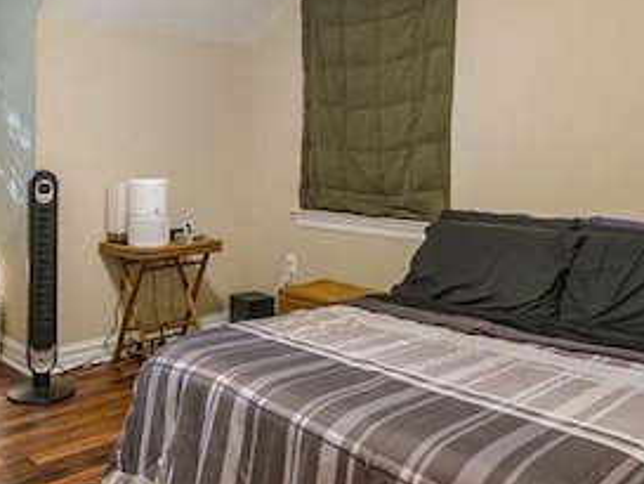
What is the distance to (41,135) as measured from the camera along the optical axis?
3.48 m

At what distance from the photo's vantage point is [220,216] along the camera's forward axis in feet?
14.7

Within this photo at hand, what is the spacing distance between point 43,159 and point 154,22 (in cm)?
110

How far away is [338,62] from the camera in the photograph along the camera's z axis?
4022 millimetres

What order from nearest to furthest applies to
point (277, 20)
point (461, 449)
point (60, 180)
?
point (461, 449)
point (60, 180)
point (277, 20)

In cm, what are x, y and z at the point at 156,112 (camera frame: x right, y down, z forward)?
(-104, -81, 404)

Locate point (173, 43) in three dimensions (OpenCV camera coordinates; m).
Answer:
(-0.95, -1.26, 4.06)

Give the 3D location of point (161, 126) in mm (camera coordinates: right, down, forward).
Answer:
(-1013, -726, 4070)

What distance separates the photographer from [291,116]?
4.37 metres

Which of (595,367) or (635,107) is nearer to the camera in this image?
(595,367)

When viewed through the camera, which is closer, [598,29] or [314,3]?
[598,29]

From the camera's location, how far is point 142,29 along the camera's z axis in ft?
12.7

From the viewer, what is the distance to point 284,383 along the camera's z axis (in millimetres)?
1994

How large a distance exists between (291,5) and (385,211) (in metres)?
1.49

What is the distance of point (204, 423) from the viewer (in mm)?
2051

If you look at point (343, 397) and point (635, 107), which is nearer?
point (343, 397)

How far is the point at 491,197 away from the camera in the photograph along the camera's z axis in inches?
140

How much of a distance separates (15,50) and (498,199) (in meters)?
2.77

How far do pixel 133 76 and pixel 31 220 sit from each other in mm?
1127

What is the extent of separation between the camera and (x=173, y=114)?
4.13 meters

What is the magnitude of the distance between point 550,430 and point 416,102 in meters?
2.31

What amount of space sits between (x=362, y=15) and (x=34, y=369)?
2652 mm

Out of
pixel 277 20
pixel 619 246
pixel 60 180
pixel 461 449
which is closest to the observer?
pixel 461 449
